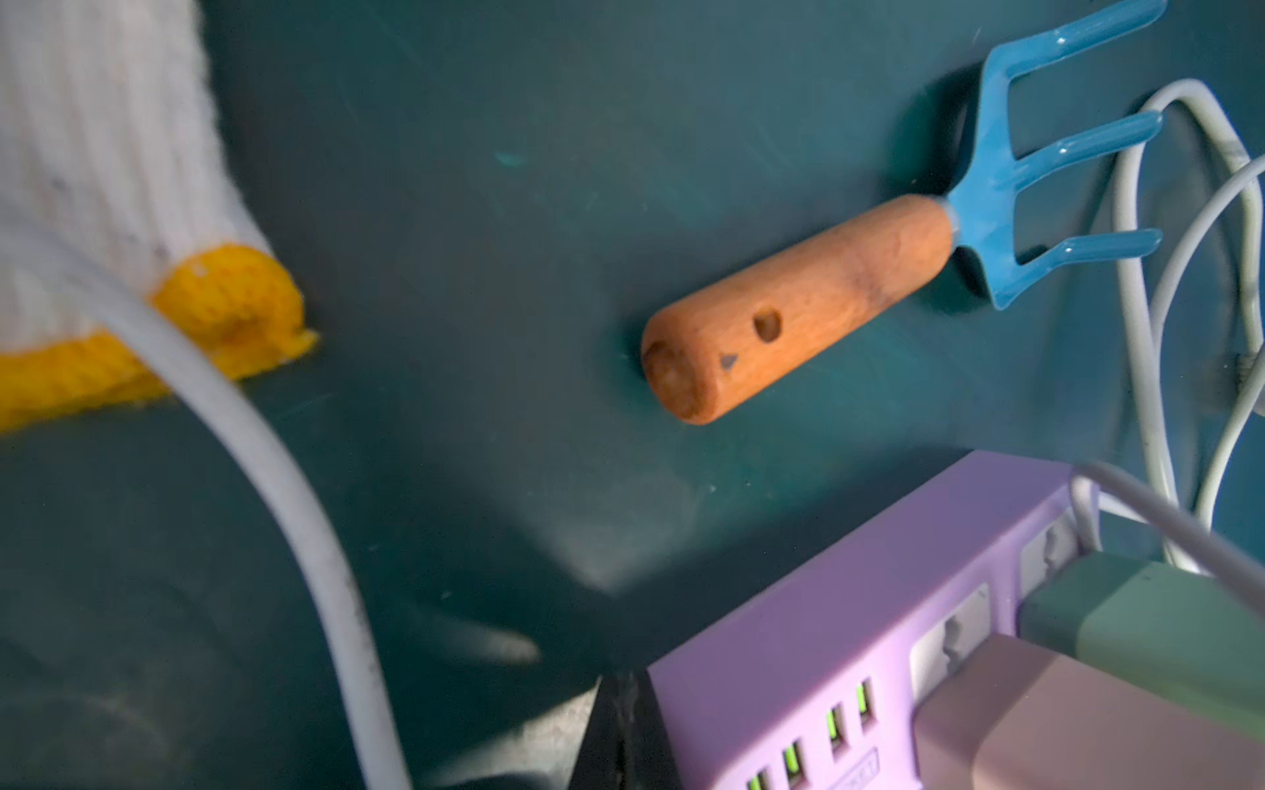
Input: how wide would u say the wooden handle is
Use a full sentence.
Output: The wooden handle is roughly 2.0 cm across.
